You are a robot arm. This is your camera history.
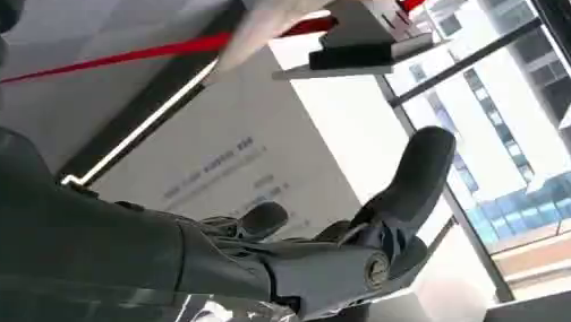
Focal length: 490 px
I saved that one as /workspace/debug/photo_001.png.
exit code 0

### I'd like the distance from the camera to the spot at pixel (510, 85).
3.64 metres

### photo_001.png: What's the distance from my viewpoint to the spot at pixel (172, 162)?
4.42 metres

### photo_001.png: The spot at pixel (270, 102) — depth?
3.70 metres

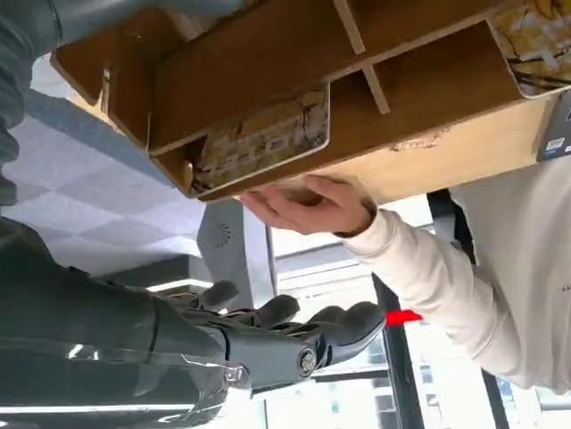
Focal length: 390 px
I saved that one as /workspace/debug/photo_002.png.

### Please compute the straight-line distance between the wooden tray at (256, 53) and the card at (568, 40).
0.10 metres

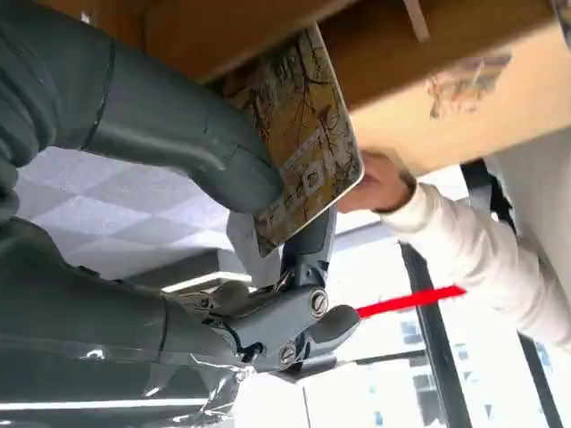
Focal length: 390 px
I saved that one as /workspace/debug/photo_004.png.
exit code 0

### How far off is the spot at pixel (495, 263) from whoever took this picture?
0.67 metres

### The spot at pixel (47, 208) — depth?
2.25 metres

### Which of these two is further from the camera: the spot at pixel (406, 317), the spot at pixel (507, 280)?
the spot at pixel (406, 317)

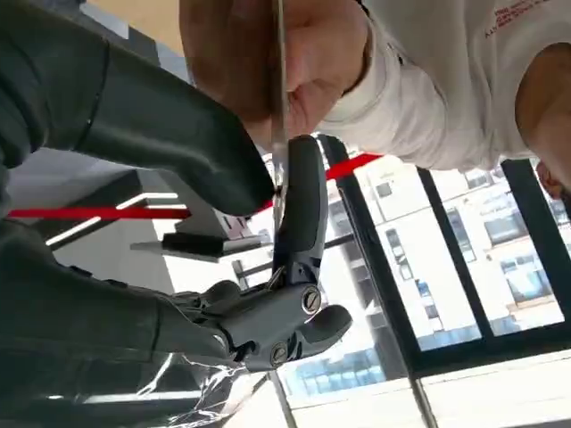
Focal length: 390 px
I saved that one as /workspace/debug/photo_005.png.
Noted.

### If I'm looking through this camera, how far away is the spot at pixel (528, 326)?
3.06 metres

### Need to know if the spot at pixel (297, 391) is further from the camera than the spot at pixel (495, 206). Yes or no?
yes

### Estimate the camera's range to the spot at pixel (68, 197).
3.54 metres

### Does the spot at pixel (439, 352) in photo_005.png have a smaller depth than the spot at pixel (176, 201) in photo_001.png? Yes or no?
yes

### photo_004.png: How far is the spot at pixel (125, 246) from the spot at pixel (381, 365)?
2.56 metres

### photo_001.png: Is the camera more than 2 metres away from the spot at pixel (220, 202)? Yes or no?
yes

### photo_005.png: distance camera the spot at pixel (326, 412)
3.81 metres

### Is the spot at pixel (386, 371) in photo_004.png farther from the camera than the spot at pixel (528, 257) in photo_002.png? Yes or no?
yes

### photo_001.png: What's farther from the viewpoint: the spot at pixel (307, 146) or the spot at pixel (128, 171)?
the spot at pixel (128, 171)

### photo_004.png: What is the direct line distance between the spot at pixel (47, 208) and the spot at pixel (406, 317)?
3.04 metres

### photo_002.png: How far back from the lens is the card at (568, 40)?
0.10 metres

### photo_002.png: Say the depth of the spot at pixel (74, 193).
2.17 metres

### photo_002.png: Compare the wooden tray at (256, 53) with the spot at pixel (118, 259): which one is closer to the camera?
the wooden tray at (256, 53)

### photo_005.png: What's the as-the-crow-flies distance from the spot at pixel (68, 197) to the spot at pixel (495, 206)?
3.73 metres

